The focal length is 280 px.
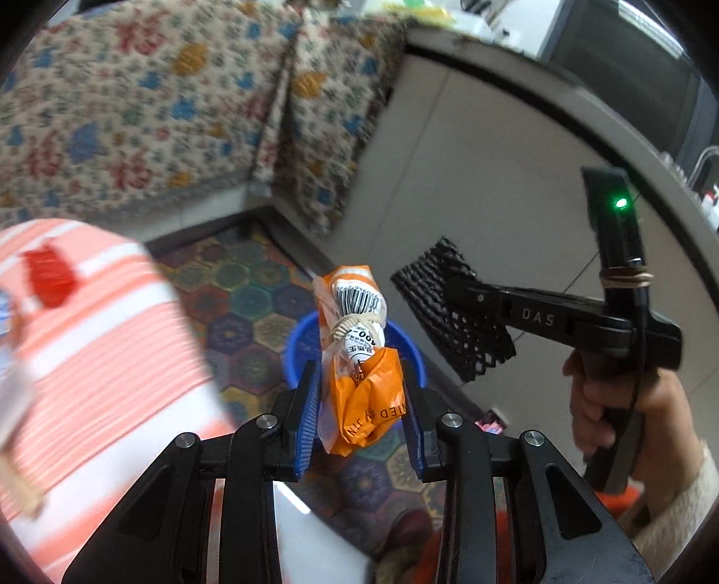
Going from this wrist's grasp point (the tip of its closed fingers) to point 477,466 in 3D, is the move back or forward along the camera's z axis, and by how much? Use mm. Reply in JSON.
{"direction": "back", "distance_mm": 77}

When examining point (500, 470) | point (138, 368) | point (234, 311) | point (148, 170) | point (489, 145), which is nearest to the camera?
point (500, 470)

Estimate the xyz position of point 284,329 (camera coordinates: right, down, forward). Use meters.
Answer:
(-0.207, 0.089, 0.758)

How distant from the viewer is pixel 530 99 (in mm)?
314

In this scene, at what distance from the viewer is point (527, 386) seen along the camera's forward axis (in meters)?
0.525

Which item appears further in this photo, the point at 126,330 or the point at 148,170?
the point at 148,170

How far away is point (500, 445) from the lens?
0.064 meters

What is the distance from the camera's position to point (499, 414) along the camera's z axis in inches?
23.71

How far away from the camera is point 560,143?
317 millimetres

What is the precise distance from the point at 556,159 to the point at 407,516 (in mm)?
793

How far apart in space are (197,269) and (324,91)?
655mm

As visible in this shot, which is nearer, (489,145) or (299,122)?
(489,145)

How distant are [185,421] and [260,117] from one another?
0.797 m

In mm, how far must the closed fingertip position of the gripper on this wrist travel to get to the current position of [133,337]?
178

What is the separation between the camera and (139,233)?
628 millimetres

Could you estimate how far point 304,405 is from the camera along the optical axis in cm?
8.2

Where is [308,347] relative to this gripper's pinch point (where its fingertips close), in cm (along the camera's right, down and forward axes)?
(-10.2, 6.6, 42.5)

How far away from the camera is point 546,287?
43.5cm

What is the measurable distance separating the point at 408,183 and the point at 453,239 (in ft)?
0.514

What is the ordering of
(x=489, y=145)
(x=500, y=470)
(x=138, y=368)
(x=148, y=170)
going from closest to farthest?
1. (x=500, y=470)
2. (x=138, y=368)
3. (x=489, y=145)
4. (x=148, y=170)

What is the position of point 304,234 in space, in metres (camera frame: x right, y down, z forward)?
(-0.175, -0.206, 0.875)

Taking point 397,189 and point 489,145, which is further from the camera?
point 397,189

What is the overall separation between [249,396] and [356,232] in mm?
500

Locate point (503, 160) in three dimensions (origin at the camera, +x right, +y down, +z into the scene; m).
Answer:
(0.264, -0.248, 0.405)

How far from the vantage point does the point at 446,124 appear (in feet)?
1.468

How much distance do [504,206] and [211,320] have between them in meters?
0.761

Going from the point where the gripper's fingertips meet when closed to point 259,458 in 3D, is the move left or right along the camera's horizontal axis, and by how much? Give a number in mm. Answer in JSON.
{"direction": "left", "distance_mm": 25}
